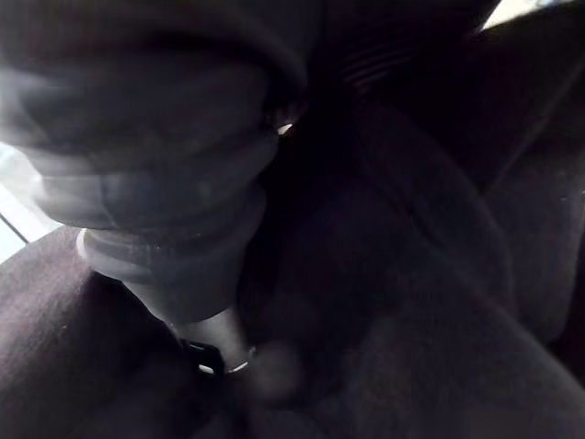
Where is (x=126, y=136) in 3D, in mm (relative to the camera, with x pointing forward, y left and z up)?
(42, 25, 13)

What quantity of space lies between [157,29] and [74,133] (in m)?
0.019

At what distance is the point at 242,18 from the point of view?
4.1 centimetres

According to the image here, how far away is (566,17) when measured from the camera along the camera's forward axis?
0.266 ft

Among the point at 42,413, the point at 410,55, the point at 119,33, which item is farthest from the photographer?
the point at 410,55

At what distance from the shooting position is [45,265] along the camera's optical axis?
0.079 metres

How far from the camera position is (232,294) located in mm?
67

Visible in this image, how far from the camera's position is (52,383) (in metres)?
0.059

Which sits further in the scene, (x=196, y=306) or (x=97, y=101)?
(x=196, y=306)

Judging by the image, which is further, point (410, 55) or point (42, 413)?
point (410, 55)

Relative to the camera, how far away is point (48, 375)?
2.36 inches

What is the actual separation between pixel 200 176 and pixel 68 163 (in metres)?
0.021

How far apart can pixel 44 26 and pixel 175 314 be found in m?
0.056

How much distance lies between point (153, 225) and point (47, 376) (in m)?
0.047

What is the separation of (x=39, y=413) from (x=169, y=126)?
71 mm

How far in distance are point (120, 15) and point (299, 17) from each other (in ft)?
0.089

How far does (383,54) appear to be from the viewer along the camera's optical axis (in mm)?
79

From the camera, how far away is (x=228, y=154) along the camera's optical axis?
0.050 meters

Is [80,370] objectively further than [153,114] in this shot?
Yes

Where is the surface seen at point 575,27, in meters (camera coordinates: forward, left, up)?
(0.081, -0.082, 0.056)

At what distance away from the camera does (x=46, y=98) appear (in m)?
0.037

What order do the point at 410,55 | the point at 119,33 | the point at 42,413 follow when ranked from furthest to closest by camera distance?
the point at 410,55 → the point at 42,413 → the point at 119,33

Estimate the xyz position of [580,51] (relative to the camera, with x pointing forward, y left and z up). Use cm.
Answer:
(8.2, -8.4, 4.9)
